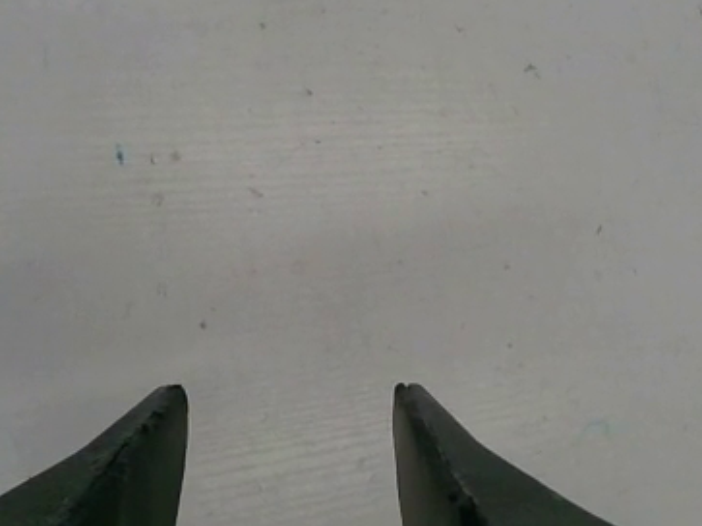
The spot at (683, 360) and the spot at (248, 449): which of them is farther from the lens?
For the spot at (683, 360) versus the spot at (248, 449), the deeper object is the spot at (683, 360).

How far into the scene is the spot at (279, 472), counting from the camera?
In this image, the depth of the spot at (279, 472) is roughly 27.0 cm.

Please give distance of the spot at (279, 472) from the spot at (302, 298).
The straight-line distance between the spot at (279, 472) and the spot at (302, 298) is 6.3 cm.

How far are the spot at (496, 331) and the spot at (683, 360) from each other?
The straight-line distance between the spot at (496, 331) and the spot at (683, 360) is 9.1 cm.

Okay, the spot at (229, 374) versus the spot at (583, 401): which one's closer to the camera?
In the comparison between the spot at (229, 374) and the spot at (583, 401), the closer to the camera is the spot at (229, 374).

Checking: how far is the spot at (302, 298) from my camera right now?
The picture puts the spot at (302, 298) at a depth of 27.0 cm.

